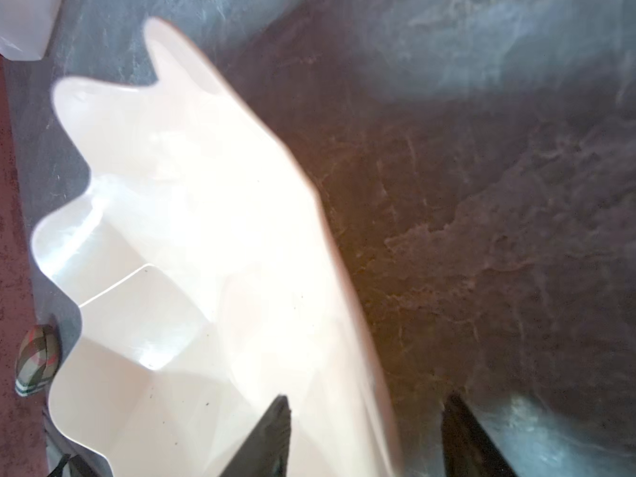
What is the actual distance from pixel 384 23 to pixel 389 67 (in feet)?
0.050

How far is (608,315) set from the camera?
0.079 m

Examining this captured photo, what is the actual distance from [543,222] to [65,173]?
1.628ft

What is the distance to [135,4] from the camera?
0.842 ft

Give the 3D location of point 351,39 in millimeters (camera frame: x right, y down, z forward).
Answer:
(15, -76, 129)

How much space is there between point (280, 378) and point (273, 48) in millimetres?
154

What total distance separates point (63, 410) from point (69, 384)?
0.014 m

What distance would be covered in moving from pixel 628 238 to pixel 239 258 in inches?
6.18

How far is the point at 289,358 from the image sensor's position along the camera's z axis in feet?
0.526

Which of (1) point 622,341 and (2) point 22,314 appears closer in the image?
(1) point 622,341

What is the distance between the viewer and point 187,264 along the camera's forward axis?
0.200m

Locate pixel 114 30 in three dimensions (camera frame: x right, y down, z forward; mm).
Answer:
(-165, -161, 288)

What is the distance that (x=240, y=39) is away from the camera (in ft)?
0.583

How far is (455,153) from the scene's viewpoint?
0.104m

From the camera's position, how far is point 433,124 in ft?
0.358

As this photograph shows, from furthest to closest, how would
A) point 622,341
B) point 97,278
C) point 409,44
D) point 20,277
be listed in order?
1. point 20,277
2. point 97,278
3. point 409,44
4. point 622,341

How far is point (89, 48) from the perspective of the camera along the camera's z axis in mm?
328

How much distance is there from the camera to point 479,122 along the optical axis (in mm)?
98

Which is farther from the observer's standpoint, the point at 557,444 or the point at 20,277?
the point at 20,277

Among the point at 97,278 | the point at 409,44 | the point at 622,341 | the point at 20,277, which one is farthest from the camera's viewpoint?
the point at 20,277

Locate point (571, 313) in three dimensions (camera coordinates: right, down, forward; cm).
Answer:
(7.5, 2.1, 8.5)

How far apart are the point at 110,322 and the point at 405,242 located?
7.77 inches

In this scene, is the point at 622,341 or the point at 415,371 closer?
the point at 622,341
